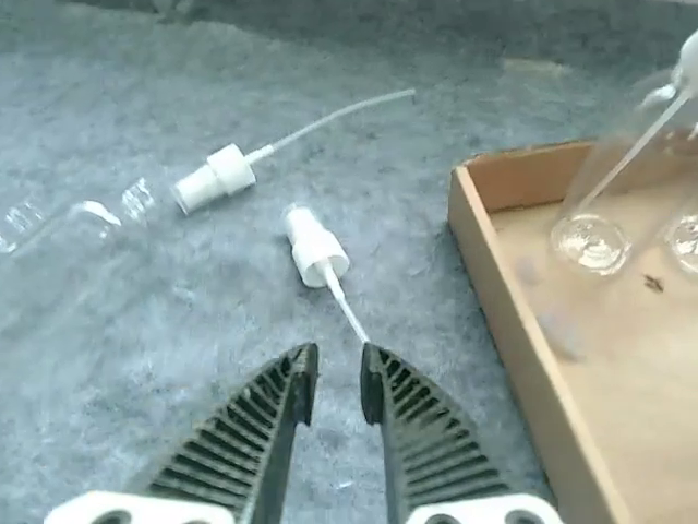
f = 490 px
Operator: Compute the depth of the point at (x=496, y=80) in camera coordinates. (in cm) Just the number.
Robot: 31.7
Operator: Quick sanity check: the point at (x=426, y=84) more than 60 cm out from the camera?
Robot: No.
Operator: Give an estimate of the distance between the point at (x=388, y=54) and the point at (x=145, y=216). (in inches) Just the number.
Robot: 7.6
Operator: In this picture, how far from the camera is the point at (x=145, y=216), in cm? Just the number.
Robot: 26.2
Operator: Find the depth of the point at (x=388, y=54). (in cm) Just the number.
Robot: 33.5
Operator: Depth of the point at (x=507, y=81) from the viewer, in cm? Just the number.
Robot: 31.6
